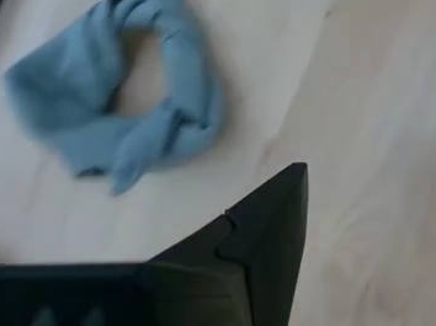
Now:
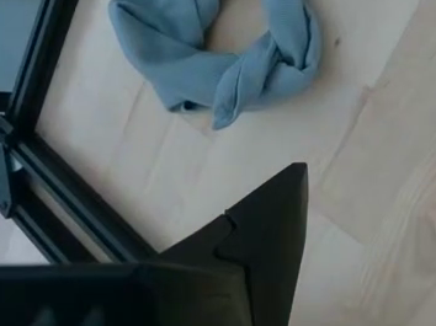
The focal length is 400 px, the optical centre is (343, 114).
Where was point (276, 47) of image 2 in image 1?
[178, 108]
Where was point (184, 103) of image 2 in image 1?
[92, 168]
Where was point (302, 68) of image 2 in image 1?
[203, 127]
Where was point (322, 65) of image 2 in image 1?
[225, 124]
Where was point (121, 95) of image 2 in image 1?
[22, 167]
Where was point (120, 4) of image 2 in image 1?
[14, 75]
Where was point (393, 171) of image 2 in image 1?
hidden
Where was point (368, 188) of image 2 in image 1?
hidden
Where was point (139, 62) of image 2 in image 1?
[38, 131]
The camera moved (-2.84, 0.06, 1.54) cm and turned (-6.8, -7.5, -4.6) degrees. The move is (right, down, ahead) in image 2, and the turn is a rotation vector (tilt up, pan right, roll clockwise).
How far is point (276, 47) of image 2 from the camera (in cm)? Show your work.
In image 1: (178, 108)
Lens distortion: small
Without the rotation = (178, 108) rotated by (6.8, 7.5, 4.6) degrees = (238, 51)
Disparity in x = 238 - 276 = -38 px
Pixels from centre = 238 - 343 = -105 px
Depth = (focal length * move right - pixels from centre * move ahead) / disparity = (400 * (-2.84) - (-105) * 1.54) / (-38) = (-1136 - (-161.7)) / (-38) = -974.3 / (-38) = 25.6 cm
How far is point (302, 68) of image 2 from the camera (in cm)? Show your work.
In image 1: (203, 127)
Lens distortion: small
Without the rotation = (203, 127) rotated by (6.8, 7.5, 4.6) degrees = (260, 71)
Disparity in x = 260 - 302 = -42 px
Pixels from centre = 260 - 343 = -83 px
Depth = (focal length * move right - pixels from centre * move ahead) / disparity = (400 * (-2.84) - (-83) * 1.54) / (-42) = (-1136 - (-127.82)) / (-42) = -1008.18 / (-42) = 24.0 cm
